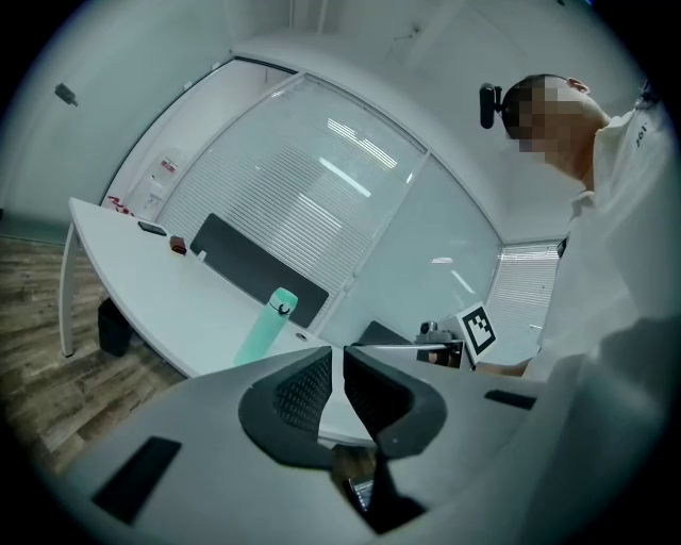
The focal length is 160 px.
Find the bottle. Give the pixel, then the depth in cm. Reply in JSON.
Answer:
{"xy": [264, 326], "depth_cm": 33.5}

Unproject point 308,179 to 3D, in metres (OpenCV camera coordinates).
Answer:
(-0.195, -0.543, 0.886)

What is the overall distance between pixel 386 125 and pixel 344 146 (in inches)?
19.18

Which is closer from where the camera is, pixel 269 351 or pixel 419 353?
pixel 419 353

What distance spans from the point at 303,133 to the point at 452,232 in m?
1.332

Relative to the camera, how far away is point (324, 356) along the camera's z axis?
9.5 cm

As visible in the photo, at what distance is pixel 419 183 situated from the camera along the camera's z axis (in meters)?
1.066

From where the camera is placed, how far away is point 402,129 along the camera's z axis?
1031mm

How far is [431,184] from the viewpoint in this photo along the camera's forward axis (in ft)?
3.588

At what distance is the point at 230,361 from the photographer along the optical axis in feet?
1.059

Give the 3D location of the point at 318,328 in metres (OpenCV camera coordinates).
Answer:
(-0.126, 0.341, 0.892)

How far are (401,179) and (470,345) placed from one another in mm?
1181

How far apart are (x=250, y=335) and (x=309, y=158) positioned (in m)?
1.018

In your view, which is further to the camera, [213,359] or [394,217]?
[394,217]

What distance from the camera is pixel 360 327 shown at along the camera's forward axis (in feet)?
3.159

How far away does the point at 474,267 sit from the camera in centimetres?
120.1

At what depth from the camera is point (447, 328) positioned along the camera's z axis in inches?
8.00

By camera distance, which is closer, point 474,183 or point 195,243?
point 195,243
